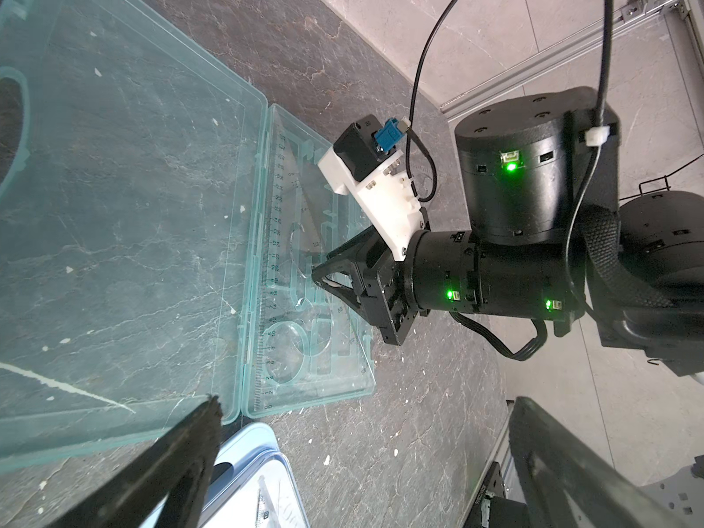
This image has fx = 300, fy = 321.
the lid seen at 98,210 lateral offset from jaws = 0.154 metres to the left
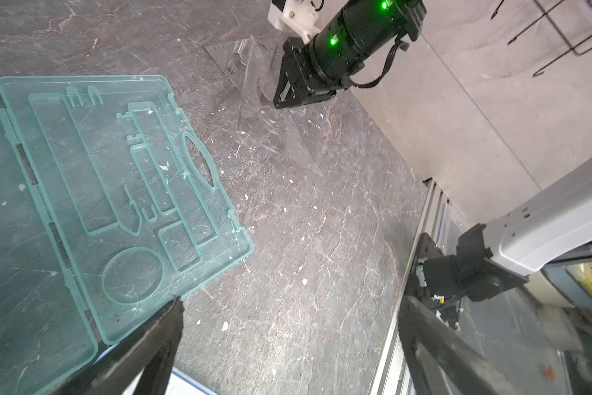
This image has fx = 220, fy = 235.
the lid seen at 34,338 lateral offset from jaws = 0.190 metres to the left
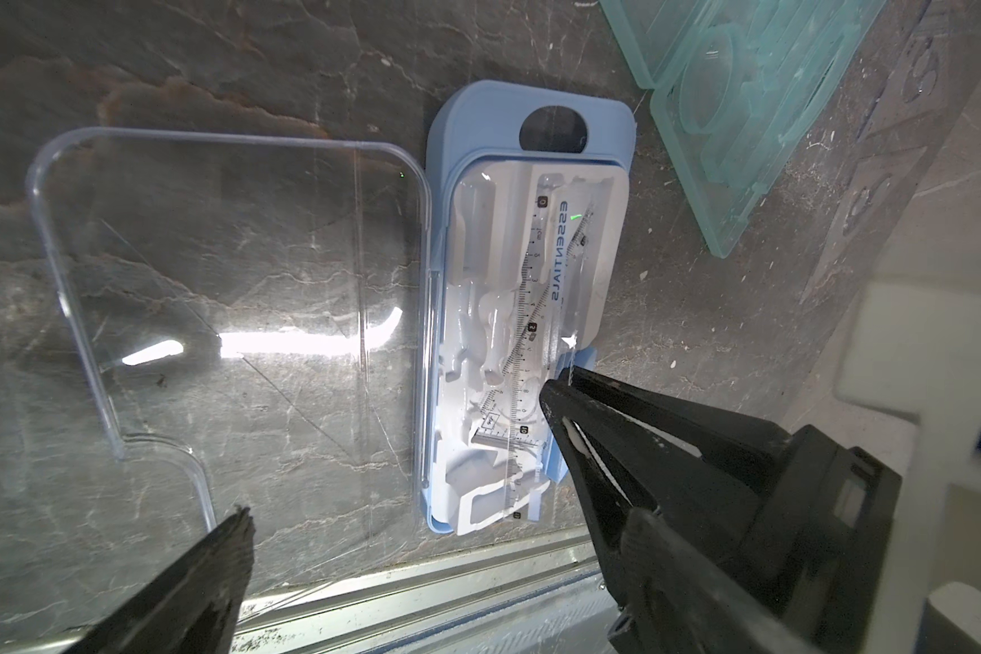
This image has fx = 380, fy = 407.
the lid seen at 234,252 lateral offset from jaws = 0.063 metres to the left
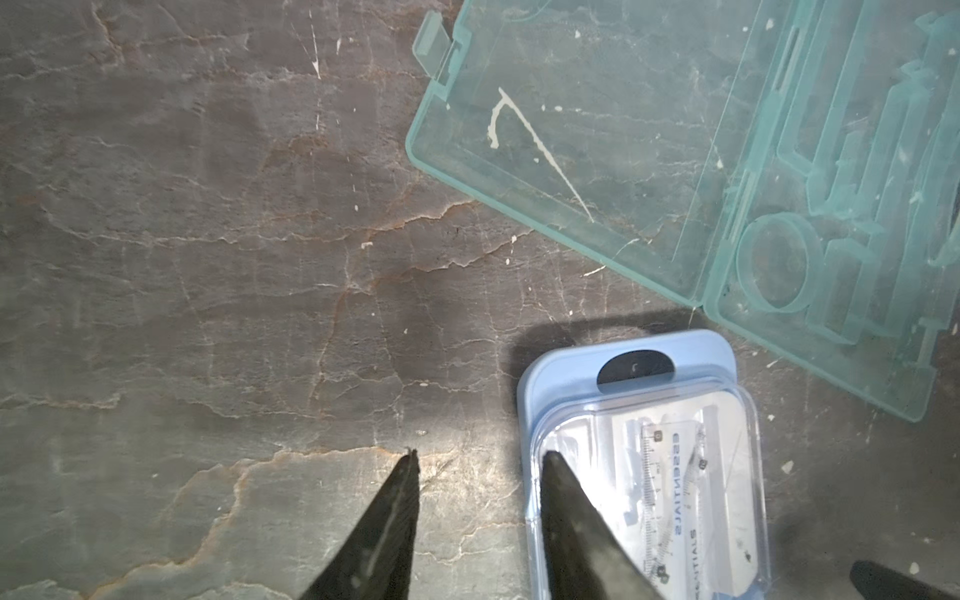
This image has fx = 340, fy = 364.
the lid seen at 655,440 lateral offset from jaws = 0.071 metres to the right
